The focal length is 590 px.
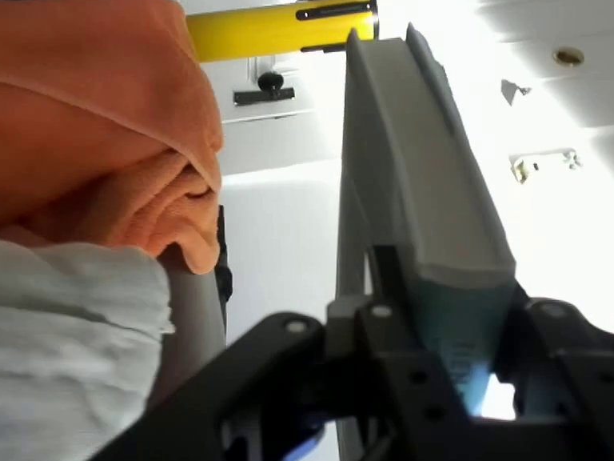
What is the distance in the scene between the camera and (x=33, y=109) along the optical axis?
31.3cm

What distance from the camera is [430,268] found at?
13.4 cm

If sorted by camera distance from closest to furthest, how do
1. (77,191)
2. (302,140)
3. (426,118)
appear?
1. (426,118)
2. (77,191)
3. (302,140)

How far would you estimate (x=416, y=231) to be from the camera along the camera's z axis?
0.142m

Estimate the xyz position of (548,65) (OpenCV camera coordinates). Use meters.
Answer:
(0.546, -0.373, 1.306)

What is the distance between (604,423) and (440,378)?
0.024m

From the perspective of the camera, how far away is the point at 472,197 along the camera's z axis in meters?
0.148

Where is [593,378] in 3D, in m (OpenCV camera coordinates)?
(0.047, 0.024, 0.096)

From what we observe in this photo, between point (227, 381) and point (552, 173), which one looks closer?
point (227, 381)

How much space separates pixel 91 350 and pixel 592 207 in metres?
1.088

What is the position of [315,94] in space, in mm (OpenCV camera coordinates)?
(20, -312, 1340)

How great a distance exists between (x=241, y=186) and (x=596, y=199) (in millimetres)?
708

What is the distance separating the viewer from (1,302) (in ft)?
0.677

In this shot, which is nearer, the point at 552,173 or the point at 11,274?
the point at 11,274

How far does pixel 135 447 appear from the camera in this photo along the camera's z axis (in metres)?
0.088

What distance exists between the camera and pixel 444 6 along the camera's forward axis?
4.859 feet

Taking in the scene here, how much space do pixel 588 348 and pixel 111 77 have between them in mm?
319

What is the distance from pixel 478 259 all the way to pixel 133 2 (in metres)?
0.333

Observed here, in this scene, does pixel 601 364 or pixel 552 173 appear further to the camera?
pixel 552 173

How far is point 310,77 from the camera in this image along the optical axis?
53.63 inches

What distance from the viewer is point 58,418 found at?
0.201 meters

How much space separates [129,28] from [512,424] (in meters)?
0.355

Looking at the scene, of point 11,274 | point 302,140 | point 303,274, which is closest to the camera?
point 11,274
